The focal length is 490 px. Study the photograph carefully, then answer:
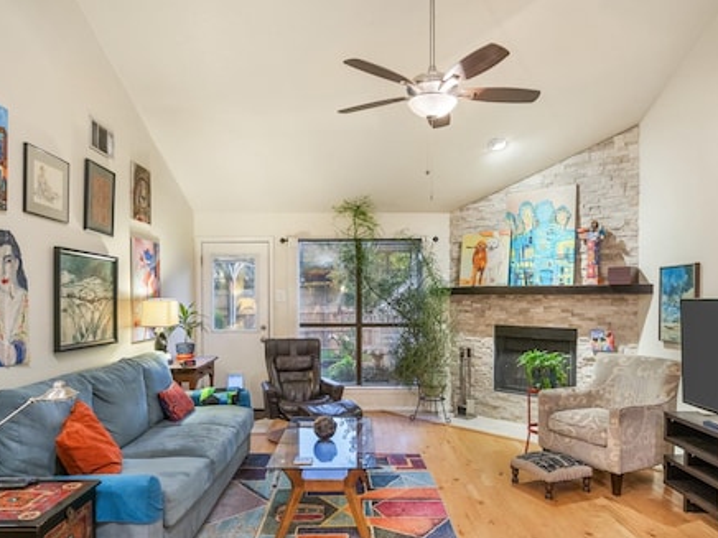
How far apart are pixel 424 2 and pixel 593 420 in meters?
3.10

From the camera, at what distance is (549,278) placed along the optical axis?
4.96 meters

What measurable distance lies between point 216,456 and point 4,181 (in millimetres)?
1945

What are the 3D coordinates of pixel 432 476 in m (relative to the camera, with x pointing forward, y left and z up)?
(3.73, -0.57, -1.62)

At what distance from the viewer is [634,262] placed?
4.48 m

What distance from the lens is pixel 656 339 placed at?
13.5 ft

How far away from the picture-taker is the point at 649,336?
4233mm

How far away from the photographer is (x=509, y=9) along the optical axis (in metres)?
3.20

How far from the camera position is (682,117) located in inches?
151

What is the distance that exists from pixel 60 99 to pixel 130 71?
770mm

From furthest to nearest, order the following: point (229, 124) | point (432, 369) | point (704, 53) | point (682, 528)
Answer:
point (432, 369), point (229, 124), point (704, 53), point (682, 528)

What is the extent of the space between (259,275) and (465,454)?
3138mm

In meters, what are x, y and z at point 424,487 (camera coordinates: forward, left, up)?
(3.49, -0.47, -1.60)

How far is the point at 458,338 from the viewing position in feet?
19.1

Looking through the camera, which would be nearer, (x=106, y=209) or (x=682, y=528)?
(x=682, y=528)

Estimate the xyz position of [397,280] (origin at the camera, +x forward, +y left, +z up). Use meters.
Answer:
(5.93, -0.47, -0.15)

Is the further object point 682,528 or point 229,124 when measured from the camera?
point 229,124

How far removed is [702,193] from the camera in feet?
11.9

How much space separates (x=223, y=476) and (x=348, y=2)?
3.18m

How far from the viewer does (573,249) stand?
485 cm

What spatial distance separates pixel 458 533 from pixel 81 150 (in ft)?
11.6

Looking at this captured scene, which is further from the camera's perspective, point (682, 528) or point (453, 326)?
point (453, 326)

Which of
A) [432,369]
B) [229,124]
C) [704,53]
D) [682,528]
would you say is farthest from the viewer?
[432,369]
